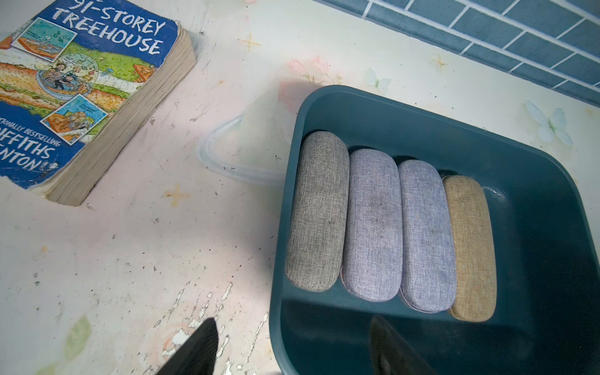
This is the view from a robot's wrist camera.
Input: To place a caption next to the book @ column 97, row 59 outside the gap between the book @ column 97, row 59 and the gripper, should it sit to the left or right of the book @ column 97, row 59? Format: JSON
Output: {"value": "left"}
Input: To remove the part of the dark teal rounded plastic tub @ column 540, row 333 from the shot by discarding one half, left or right, which half goes? Format: JSON
Output: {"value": "right"}
